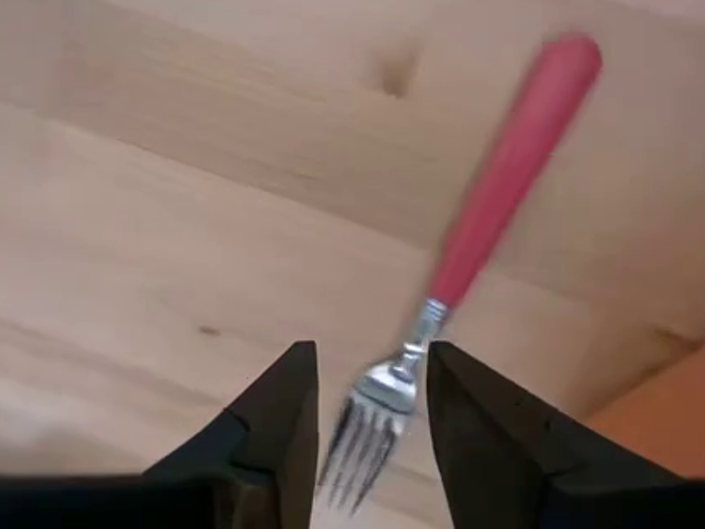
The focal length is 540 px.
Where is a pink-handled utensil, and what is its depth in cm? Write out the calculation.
Location: (382, 398)
Edge pixels: (328, 499), (582, 34)
Apparent size = √((582 − 328)² + (499 − 34)²) = 530 px
Actual size ≈ 21.6 cm
Distance from the camera = focal length × actual size / apparent size = 540 × 21.6 / 530 = 22.0 cm
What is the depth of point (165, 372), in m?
0.248
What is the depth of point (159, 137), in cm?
21.2
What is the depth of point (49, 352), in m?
0.256
